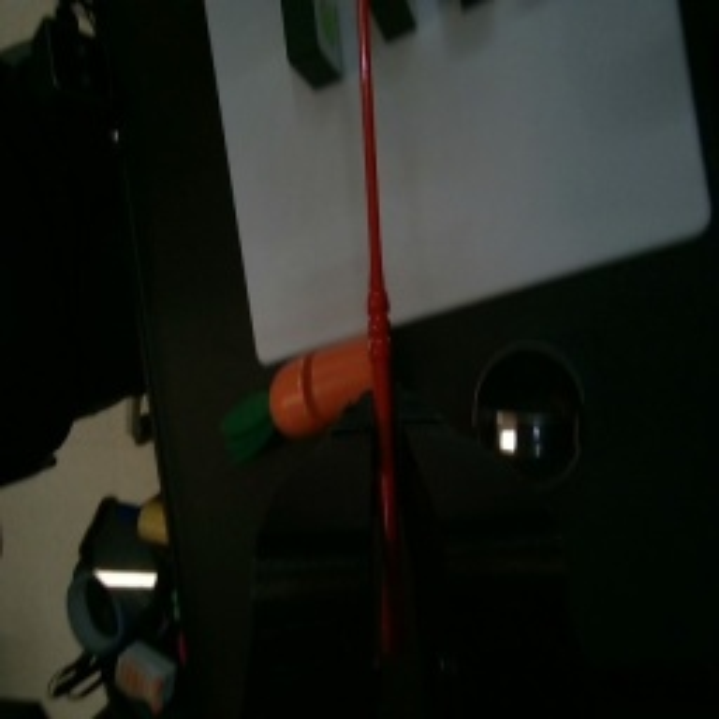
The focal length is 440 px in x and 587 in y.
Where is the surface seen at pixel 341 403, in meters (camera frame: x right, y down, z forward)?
(-0.014, 0.020, 0.281)

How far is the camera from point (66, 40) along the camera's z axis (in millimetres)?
350

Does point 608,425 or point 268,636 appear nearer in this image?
point 268,636

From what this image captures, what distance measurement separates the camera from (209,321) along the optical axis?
1.127ft

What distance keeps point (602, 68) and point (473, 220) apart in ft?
0.28

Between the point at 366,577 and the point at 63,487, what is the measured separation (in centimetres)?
181.3

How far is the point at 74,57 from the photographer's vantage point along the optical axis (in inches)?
13.87

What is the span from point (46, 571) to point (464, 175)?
190.9cm

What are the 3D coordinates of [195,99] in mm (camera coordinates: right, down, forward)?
(-129, -150, 335)

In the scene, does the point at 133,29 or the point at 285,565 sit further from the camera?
the point at 133,29

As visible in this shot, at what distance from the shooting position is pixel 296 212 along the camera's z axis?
1.000ft

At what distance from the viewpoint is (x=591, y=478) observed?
24.7 centimetres

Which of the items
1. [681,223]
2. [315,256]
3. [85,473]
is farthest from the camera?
[85,473]

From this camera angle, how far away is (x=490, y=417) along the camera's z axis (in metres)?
0.26

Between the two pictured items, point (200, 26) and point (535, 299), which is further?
point (200, 26)

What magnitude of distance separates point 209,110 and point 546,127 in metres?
0.24

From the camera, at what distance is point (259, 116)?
1.023 feet

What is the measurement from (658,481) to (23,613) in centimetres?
212.8

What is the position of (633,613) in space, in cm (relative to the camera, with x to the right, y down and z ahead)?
(15.2, 10.6, 24.3)

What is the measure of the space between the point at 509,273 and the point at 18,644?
217.7 centimetres

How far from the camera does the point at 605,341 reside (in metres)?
0.24

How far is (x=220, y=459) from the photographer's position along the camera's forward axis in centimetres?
34.9

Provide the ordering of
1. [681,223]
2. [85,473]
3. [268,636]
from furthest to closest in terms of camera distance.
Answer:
[85,473] → [681,223] → [268,636]
